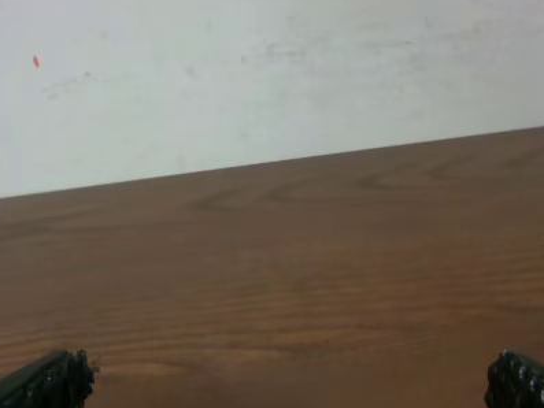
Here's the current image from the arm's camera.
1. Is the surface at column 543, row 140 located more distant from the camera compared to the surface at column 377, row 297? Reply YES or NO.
YES
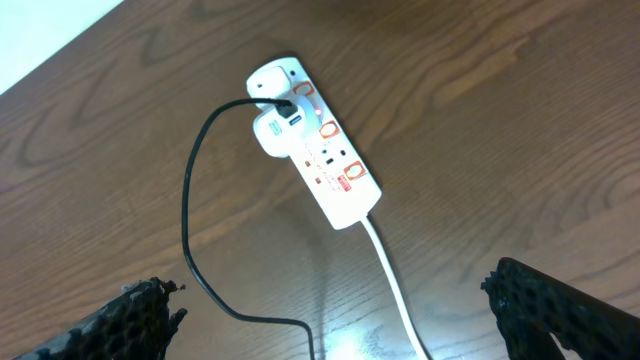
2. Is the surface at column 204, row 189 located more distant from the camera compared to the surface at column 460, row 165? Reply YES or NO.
YES
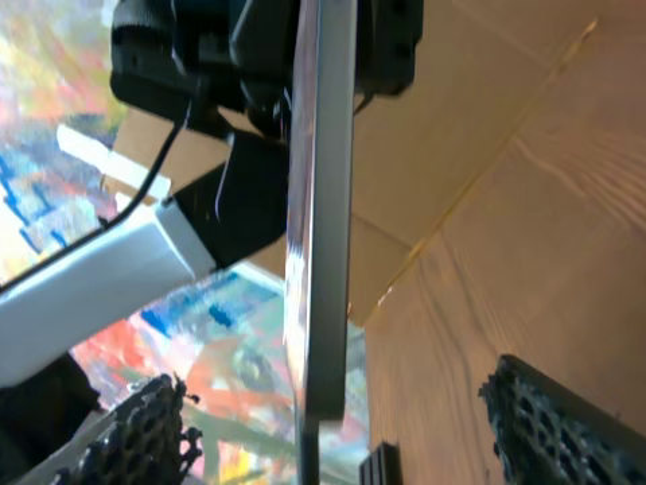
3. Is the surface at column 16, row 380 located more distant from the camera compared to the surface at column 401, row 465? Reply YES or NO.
NO
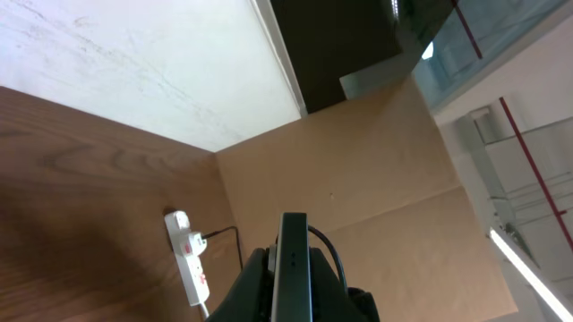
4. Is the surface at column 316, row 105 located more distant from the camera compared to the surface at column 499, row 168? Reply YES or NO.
NO
